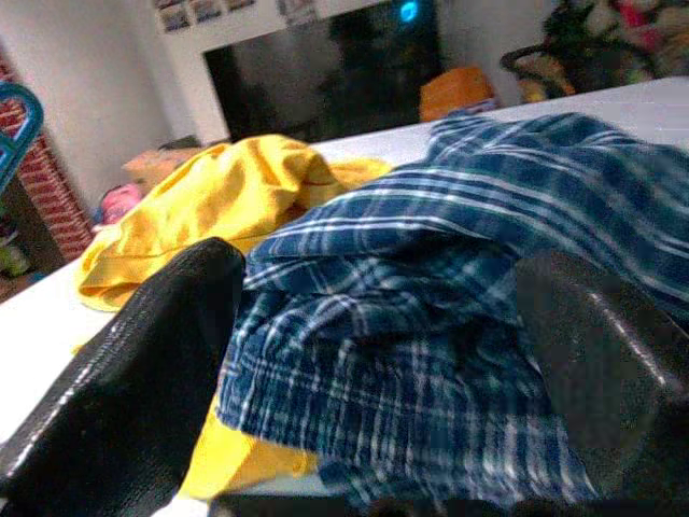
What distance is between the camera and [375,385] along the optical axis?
14.4 centimetres

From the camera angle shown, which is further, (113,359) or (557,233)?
(557,233)

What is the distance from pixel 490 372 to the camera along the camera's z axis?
0.139 m

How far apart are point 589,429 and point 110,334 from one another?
80mm

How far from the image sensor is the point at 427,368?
142 mm

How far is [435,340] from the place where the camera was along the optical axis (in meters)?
0.143

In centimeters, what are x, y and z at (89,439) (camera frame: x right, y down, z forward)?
(-3.2, 2.4, 5.5)

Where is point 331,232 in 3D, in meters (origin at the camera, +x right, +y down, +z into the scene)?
(-0.004, -0.007, 0.153)

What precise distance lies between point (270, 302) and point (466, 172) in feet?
0.272

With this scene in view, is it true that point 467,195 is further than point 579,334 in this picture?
Yes

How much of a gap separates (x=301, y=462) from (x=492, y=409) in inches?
2.97

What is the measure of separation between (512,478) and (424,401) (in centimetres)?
3.2

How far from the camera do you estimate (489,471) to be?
129 millimetres

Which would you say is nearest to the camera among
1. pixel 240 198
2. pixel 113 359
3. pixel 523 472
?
pixel 113 359

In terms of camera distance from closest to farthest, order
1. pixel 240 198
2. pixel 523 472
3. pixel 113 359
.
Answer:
pixel 113 359 → pixel 523 472 → pixel 240 198

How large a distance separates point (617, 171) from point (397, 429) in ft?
0.348

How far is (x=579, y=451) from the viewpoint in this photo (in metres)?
0.079

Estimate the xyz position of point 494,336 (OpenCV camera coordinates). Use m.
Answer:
(0.049, 0.027, 0.141)

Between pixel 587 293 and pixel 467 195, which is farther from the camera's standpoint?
pixel 467 195

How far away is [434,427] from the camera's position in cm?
13.8

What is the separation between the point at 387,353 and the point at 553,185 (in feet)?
0.243

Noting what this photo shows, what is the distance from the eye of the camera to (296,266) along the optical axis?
158 millimetres

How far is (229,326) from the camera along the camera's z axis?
0.304ft
